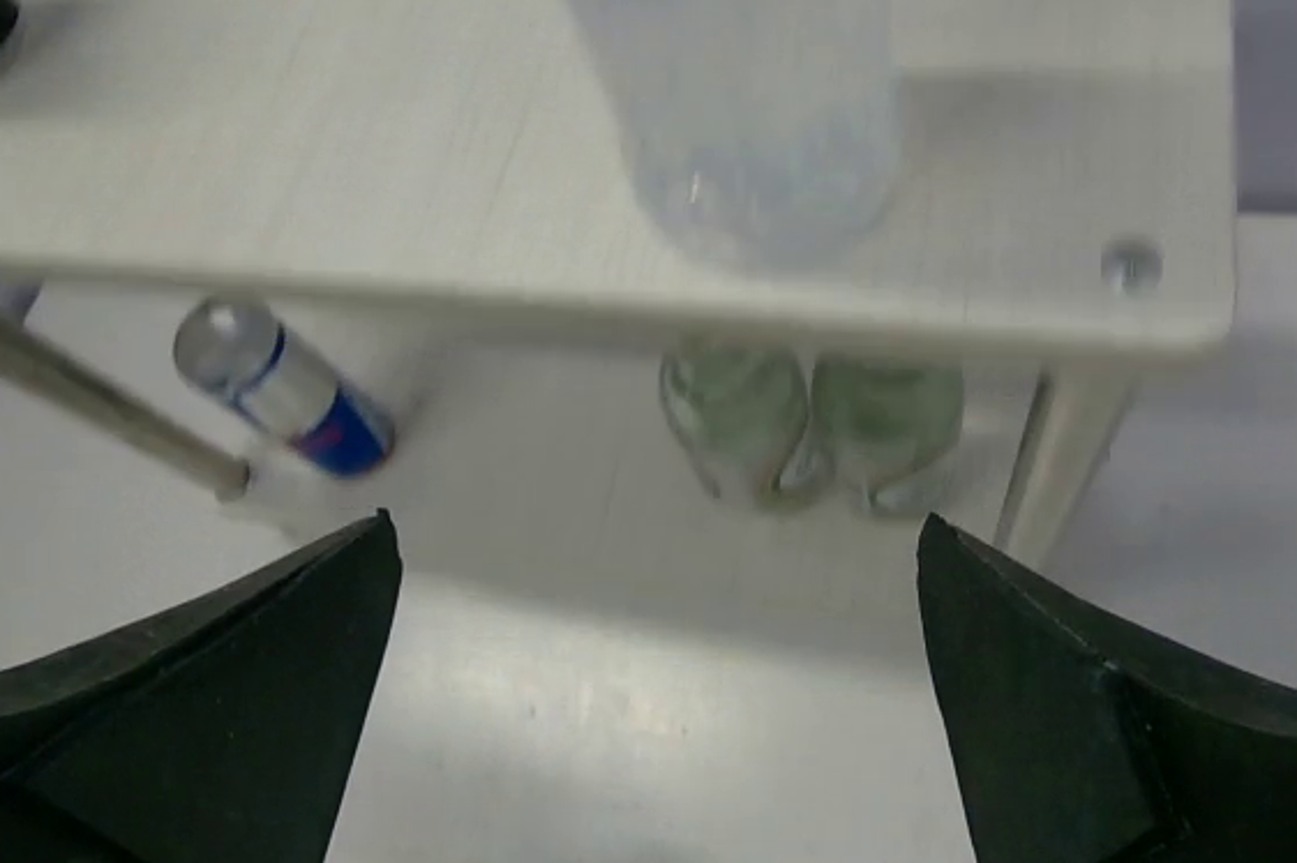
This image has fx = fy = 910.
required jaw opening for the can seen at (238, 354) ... 5.0 centimeters
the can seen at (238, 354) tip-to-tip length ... 13.6 centimeters
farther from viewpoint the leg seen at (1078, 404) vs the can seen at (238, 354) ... the can
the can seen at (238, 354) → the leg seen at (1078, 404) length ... 37.8 centimeters
